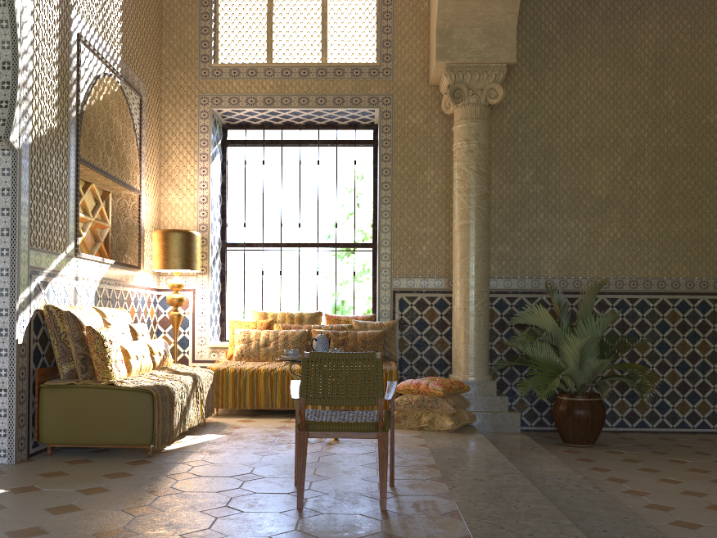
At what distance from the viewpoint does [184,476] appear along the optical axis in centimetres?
652

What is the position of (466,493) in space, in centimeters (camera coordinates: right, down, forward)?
(91, 189, 603)

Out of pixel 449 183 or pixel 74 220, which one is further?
pixel 449 183

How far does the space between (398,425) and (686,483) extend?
11.5ft

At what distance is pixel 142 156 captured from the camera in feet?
36.9

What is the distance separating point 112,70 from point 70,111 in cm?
166

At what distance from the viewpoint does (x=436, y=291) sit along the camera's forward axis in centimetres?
1203

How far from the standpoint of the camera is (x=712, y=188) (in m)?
12.1

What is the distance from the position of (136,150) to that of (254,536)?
7.61 meters

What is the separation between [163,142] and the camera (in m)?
12.3

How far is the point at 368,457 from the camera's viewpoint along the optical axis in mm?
7551

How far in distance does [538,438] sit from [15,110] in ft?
27.8

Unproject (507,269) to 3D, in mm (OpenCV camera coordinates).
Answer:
(2453, 6, 12050)

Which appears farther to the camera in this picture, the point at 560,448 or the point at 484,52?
the point at 484,52

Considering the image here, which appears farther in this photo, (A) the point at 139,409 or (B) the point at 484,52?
(B) the point at 484,52

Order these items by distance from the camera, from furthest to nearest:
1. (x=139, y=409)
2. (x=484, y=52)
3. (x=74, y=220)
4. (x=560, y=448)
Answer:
(x=484, y=52), (x=560, y=448), (x=74, y=220), (x=139, y=409)

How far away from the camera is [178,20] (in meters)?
12.4

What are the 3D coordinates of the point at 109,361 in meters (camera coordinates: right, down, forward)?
(-2.64, 0.98, 7.59)

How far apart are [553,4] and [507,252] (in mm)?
4179

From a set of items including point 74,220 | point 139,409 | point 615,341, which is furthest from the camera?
point 615,341

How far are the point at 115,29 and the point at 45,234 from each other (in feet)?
12.2

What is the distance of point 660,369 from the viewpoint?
1191 centimetres

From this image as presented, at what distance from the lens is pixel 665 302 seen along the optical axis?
12.0m
